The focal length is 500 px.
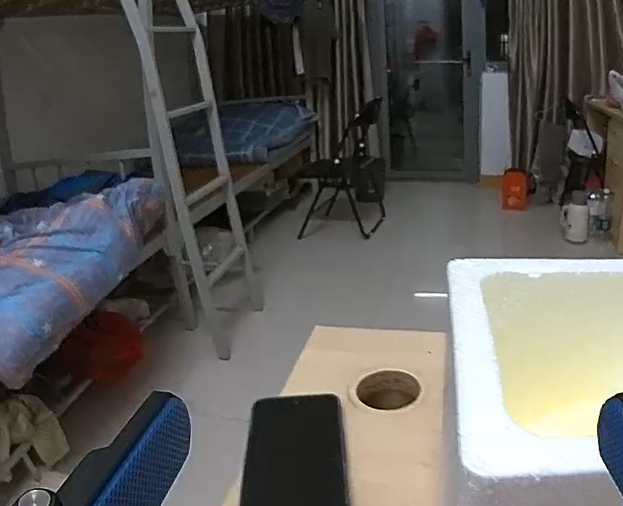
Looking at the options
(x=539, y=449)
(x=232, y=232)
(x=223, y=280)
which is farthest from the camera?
(x=223, y=280)

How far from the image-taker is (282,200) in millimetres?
3251

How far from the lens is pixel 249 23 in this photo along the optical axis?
354.2cm

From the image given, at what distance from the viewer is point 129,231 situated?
1.380 m

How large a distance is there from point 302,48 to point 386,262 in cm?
160.2

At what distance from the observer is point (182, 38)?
11.264 feet

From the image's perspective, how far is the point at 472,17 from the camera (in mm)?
3215

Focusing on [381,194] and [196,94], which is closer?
[381,194]

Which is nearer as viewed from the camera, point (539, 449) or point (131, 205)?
point (539, 449)

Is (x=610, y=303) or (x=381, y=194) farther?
(x=381, y=194)

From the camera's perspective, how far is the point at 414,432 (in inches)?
14.91

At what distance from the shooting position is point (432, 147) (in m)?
3.695

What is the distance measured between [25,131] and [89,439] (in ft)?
5.157

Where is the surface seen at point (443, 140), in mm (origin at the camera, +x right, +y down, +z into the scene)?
(995, -869, 3642)

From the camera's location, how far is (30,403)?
1.316 meters

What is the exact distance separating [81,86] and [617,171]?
2.999 metres

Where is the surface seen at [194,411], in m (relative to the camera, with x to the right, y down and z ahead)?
(-0.395, 0.513, 1.541)

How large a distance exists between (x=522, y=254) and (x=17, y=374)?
2.288m

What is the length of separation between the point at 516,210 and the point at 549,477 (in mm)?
3152

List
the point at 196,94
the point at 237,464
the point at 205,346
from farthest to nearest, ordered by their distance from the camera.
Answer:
the point at 196,94, the point at 205,346, the point at 237,464

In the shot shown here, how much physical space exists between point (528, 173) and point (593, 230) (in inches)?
31.76

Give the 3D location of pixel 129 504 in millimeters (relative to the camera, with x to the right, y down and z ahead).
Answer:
(-36, 47, 82)

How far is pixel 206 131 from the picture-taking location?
3.143 m
